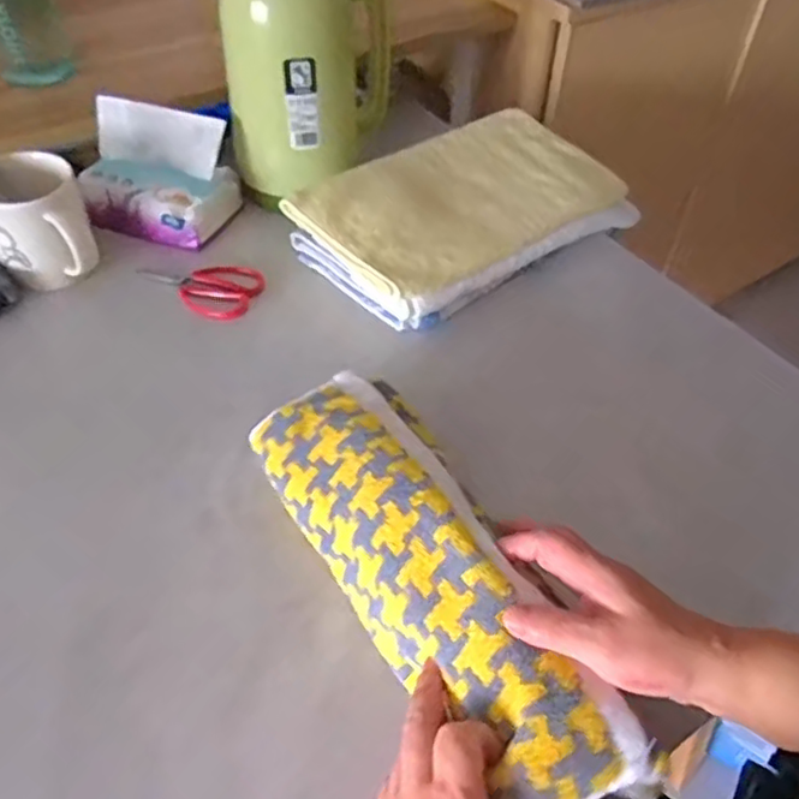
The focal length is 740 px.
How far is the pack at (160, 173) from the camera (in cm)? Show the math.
Edges: (80, 174), (241, 208)
Real size ≈ 16.1 cm
Size in the image = √((241 − 80)² + (208 − 174)²) = 165 px
Depth = focal length × real size / size in the image = 740 × 16.1 / 165 = 72.2 cm
